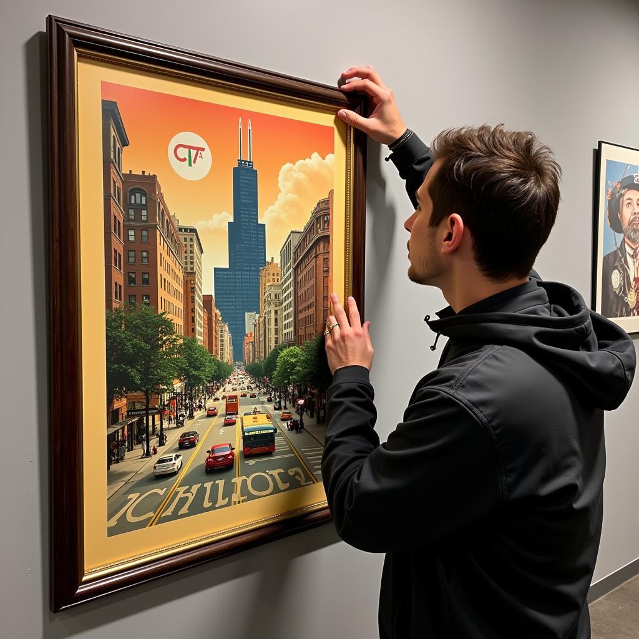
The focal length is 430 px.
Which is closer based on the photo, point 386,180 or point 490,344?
point 490,344

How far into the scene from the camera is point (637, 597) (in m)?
2.09

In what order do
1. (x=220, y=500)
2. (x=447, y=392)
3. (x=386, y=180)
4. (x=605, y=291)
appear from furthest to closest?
1. (x=605, y=291)
2. (x=386, y=180)
3. (x=220, y=500)
4. (x=447, y=392)

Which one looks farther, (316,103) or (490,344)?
(316,103)

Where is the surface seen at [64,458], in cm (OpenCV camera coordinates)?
(-48, 26, 81)

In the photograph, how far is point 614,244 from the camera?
6.35 feet

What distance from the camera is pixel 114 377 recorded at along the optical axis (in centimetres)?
87

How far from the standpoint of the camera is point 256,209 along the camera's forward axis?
1015 mm

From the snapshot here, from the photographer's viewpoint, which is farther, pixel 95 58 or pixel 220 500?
pixel 220 500

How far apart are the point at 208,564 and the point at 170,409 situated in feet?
1.31

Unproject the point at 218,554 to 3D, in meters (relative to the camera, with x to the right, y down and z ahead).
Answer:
(-0.23, 0.55, 1.00)

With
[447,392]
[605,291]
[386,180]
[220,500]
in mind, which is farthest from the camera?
[605,291]

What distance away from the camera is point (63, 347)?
2.63 ft

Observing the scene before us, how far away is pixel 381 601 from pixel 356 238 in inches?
34.6

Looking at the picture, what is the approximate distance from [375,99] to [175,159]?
1.84 feet

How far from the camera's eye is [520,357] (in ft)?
2.52

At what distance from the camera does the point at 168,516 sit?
949mm

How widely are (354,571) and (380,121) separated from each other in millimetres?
1273

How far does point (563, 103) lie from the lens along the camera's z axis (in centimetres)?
172

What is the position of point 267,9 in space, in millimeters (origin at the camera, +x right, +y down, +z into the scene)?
(-122, -727, 1013)

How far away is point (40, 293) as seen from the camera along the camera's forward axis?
82cm

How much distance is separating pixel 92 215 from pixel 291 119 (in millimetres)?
518

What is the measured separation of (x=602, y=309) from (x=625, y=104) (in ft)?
3.08
